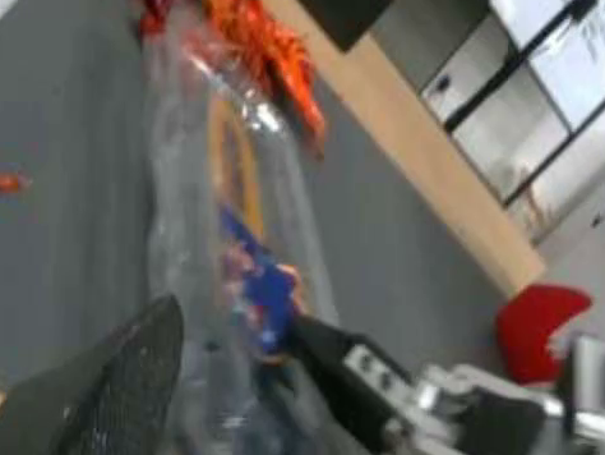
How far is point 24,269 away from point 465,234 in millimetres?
546

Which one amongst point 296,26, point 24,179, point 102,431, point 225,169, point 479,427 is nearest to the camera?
point 102,431

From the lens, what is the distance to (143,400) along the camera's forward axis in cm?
10.8

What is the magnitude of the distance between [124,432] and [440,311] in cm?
45.8

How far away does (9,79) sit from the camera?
11.24 inches

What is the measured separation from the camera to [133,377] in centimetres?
10.6

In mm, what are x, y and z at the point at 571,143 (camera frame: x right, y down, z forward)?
(1351, -317, 2963)

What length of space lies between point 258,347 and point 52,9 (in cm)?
17.3

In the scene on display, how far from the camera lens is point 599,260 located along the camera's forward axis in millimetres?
546

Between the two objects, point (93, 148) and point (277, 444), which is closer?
point (277, 444)

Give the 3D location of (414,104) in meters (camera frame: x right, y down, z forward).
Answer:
(0.156, -0.127, 0.842)

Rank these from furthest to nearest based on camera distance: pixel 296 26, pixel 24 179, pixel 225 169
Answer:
pixel 296 26 > pixel 225 169 > pixel 24 179

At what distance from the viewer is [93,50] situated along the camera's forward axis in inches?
13.42

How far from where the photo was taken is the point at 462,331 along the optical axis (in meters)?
0.55

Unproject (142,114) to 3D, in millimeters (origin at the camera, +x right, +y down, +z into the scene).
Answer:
(-84, -45, 346)

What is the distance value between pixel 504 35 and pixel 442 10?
343 mm

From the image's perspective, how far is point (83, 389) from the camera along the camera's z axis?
0.313 feet

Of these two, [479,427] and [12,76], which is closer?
[479,427]

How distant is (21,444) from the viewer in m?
0.09

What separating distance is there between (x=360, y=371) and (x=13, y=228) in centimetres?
13.9

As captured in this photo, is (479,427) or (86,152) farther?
(86,152)

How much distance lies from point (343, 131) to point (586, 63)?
2.55m

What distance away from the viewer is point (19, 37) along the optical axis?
0.30m
